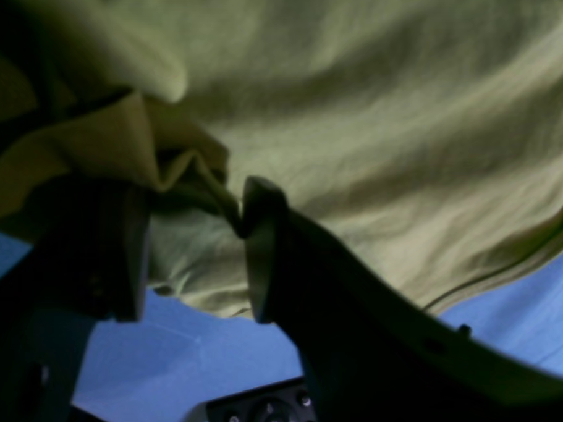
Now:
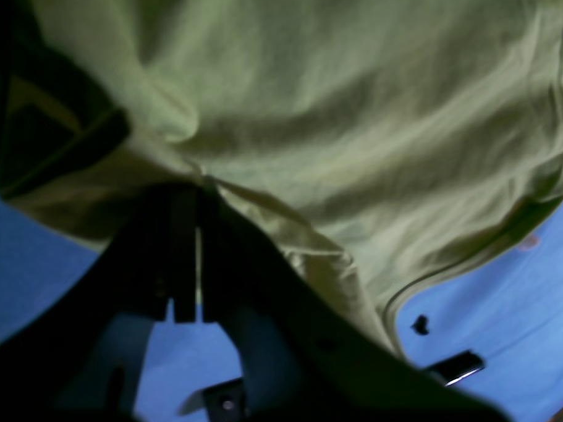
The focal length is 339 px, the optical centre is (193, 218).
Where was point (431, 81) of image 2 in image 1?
[495, 29]
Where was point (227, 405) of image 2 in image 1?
[233, 420]
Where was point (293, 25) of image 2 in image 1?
out of view
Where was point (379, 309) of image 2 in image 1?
hidden
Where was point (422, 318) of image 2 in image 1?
[464, 327]
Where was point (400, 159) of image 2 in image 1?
[449, 134]
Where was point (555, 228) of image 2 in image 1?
out of view
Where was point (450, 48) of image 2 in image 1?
out of view
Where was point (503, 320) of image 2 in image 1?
[559, 331]
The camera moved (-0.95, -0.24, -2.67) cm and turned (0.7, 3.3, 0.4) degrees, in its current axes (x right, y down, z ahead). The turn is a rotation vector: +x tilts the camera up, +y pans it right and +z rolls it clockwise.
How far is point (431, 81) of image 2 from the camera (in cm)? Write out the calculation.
Match in image 1: (495, 29)
Lens distortion: too large to triangulate
Estimated depth ≈ 13.5 cm
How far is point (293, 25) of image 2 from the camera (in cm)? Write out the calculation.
Match in image 1: out of view, so can't triangulate
Estimated depth ≈ 11.3 cm
